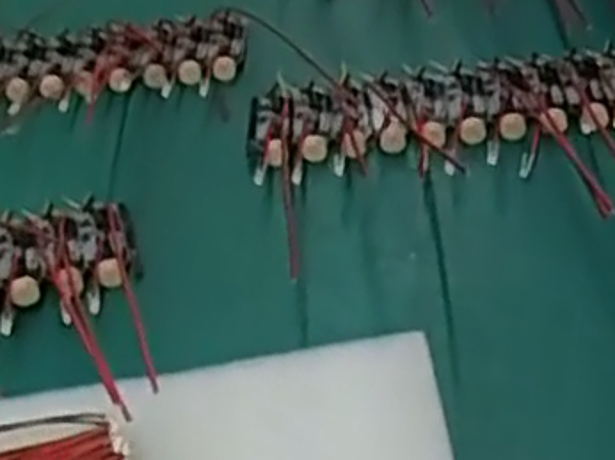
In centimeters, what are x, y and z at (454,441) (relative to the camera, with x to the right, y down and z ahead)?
(4.4, 6.3, 34.0)

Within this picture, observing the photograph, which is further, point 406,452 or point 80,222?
point 80,222

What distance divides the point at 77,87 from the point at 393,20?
0.14 meters

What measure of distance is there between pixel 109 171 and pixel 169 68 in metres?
0.07

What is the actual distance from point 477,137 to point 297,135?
0.239ft

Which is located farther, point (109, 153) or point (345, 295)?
point (109, 153)

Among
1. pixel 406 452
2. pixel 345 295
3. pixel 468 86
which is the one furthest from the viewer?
pixel 468 86

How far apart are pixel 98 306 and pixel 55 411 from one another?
44 mm

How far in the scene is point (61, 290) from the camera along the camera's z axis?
0.41 meters

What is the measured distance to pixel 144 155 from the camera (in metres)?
0.47

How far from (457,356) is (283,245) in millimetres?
85

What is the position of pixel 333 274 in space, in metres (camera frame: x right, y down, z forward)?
(0.009, 0.016, 0.407)

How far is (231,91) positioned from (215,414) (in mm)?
184

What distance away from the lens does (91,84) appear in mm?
499

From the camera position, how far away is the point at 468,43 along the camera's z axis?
1.553 feet

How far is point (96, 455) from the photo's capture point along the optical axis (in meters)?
0.33

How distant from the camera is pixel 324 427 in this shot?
346 mm

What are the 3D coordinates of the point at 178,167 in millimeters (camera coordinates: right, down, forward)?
(-53, -26, 458)

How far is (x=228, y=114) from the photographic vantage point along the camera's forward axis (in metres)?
0.48

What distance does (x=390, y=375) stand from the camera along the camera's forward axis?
0.36 metres

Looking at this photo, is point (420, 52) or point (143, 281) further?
point (420, 52)

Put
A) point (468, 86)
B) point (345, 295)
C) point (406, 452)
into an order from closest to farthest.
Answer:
1. point (406, 452)
2. point (345, 295)
3. point (468, 86)

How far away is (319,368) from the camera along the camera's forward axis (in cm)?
36.2
